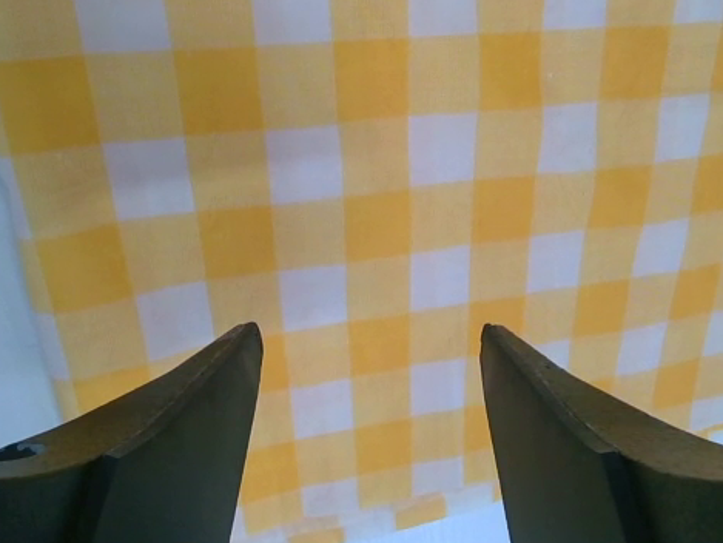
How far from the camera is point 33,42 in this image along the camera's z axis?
174mm

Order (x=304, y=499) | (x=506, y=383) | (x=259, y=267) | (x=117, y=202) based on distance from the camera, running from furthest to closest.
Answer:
1. (x=304, y=499)
2. (x=259, y=267)
3. (x=117, y=202)
4. (x=506, y=383)

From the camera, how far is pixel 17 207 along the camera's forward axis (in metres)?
0.19

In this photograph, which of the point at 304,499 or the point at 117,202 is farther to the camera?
the point at 304,499

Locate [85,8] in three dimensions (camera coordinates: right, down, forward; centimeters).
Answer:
(-7.9, -7.5, 17.3)

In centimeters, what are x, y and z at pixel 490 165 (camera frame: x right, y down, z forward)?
(4.8, -3.9, 22.3)

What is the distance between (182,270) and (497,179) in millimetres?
119

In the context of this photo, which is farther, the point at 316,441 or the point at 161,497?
the point at 316,441

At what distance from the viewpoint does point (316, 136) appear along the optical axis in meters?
0.20

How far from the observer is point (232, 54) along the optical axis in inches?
7.38

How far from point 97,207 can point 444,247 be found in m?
0.12

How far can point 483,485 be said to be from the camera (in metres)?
0.29

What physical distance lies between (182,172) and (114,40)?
0.04 metres

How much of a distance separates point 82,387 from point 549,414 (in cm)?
18.2

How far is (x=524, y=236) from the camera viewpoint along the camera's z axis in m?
0.24

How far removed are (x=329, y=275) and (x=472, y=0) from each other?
10.7 centimetres

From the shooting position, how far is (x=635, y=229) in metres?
0.25

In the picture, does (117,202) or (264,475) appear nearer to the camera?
(117,202)

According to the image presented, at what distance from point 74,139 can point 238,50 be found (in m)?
0.06

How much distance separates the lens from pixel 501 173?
8.87 inches

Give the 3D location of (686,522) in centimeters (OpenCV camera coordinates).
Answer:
(2.8, 2.2, 5.1)

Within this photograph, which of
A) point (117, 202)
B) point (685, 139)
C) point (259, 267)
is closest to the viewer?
point (117, 202)

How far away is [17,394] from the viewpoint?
0.22m
